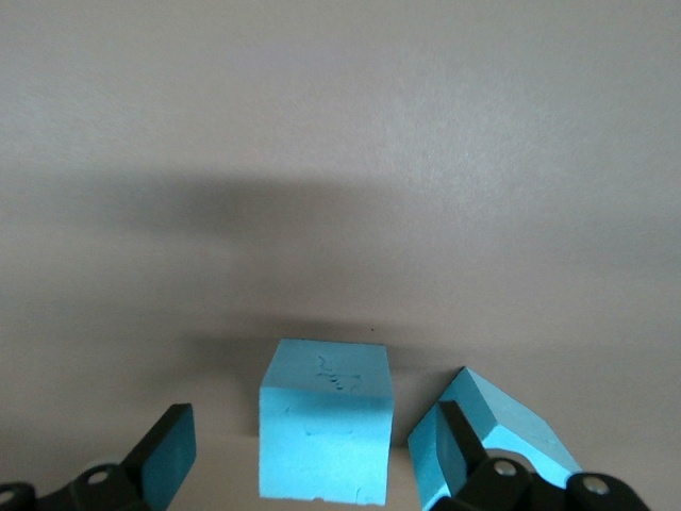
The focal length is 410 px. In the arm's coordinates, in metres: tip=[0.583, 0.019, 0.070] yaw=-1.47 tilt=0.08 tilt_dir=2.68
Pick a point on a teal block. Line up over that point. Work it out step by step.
Teal block: pixel (326, 431)
Spot straight below the gripper: (326, 349)
Offset right in the image ≈ 0.001 m
Offset up in the image ≈ -0.025 m
Image right, in the arm's axes = (cos(yaw), sin(yaw)) = (cos(-1.47), sin(-1.47)) = (0.101, -0.995)
Image up, in the arm's axes = (-sin(yaw), cos(yaw)) = (0.995, 0.101)
Move = offset right × image right + offset up × image up = 0.001 × (0.101, -0.995) + (-0.025) × (0.995, 0.101) = (-0.025, -0.004) m
Goal = tip + move = (0.583, 0.019) + (-0.025, -0.004) = (0.558, 0.015) m
Length of the move = √((-0.025)² + (-0.004)²) = 0.025 m
Lined up before the move (within 0.02 m)? 0.025 ≥ 0.02, so no
